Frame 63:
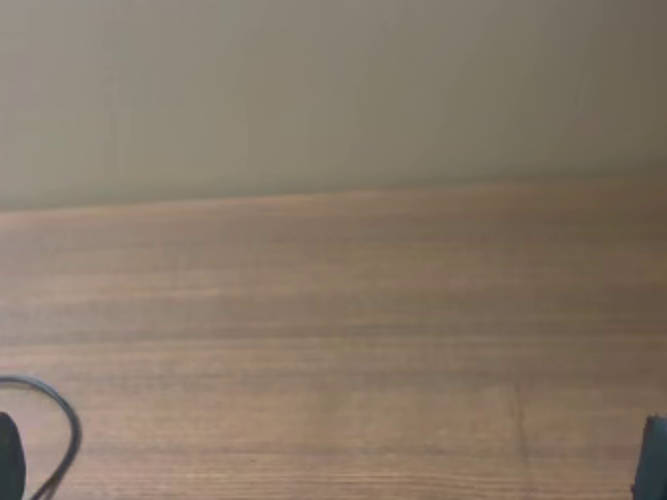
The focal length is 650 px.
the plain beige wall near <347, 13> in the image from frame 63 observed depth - 56.0cm
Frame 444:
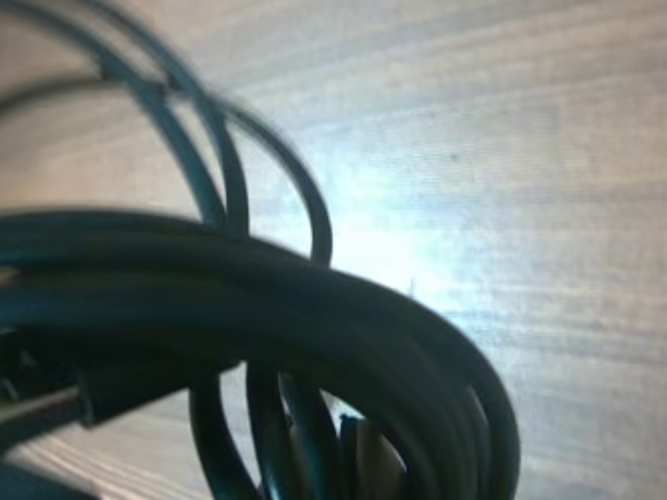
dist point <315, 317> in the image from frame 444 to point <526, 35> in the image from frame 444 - 28.6cm
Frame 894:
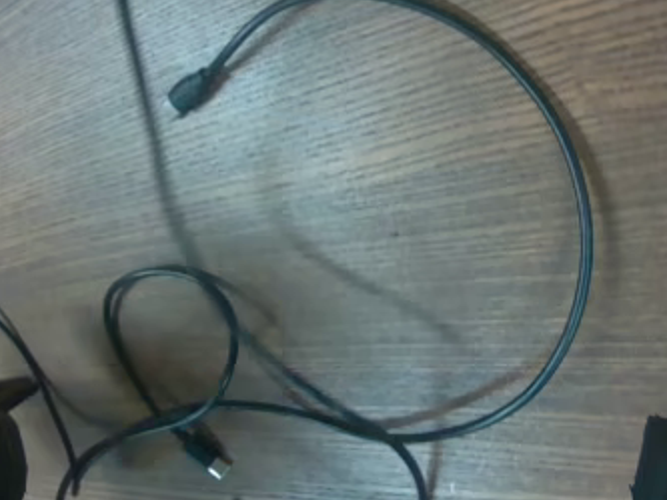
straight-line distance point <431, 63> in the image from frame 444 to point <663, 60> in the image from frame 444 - 12.1cm
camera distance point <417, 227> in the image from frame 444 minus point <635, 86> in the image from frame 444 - 5.2cm
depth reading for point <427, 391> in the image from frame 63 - 37.4cm
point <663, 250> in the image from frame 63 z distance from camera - 48.1cm
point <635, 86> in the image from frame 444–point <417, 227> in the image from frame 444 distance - 12.2cm
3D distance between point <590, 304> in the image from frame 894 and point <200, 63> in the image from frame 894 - 16.0cm
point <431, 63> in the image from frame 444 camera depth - 35.5cm
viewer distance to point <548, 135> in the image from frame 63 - 60.3cm
